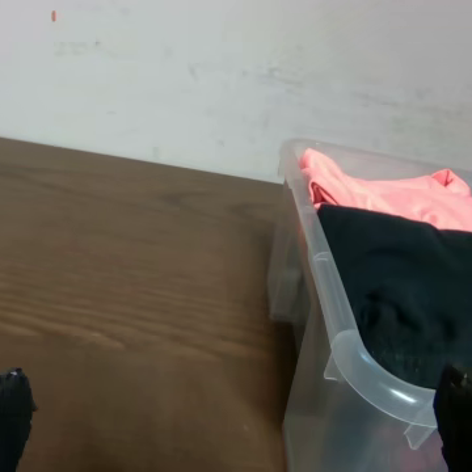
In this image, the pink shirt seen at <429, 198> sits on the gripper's right.
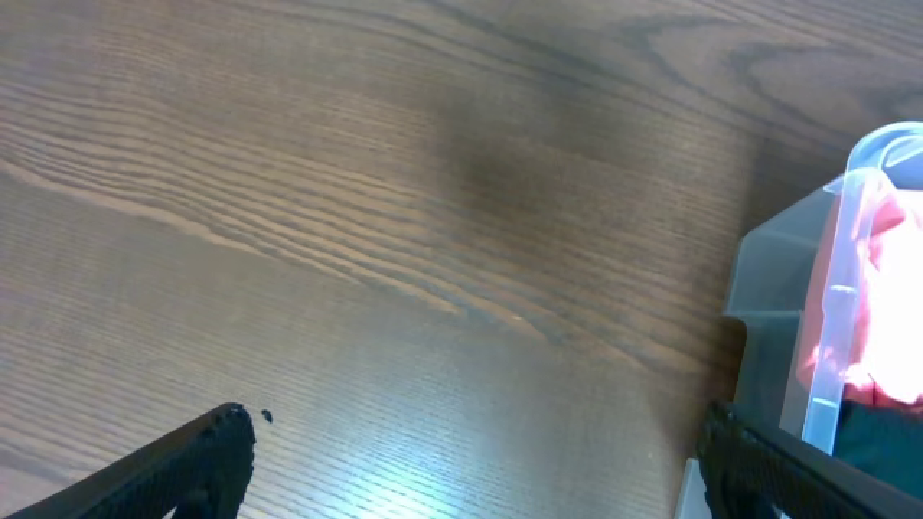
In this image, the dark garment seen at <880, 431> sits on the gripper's right.
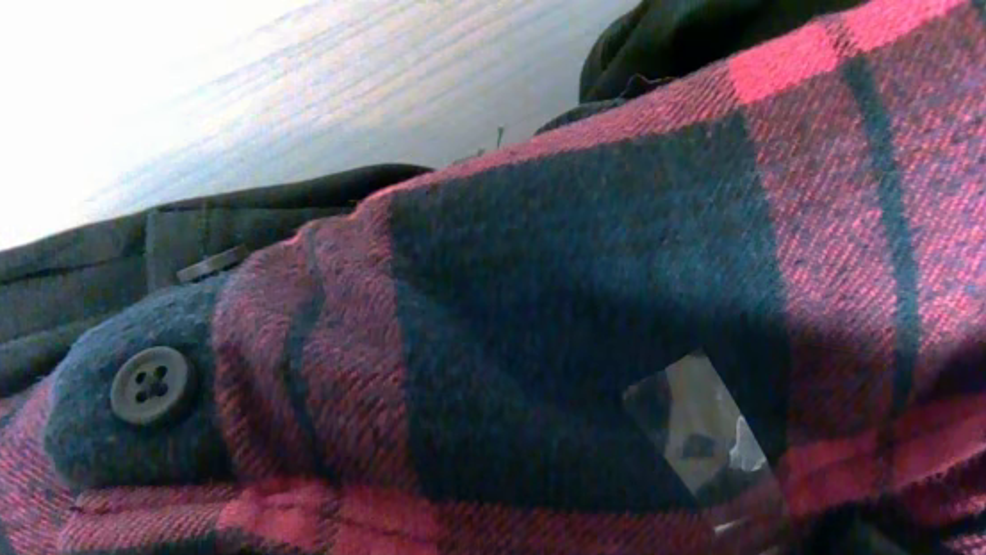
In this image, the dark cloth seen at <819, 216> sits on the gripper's right.
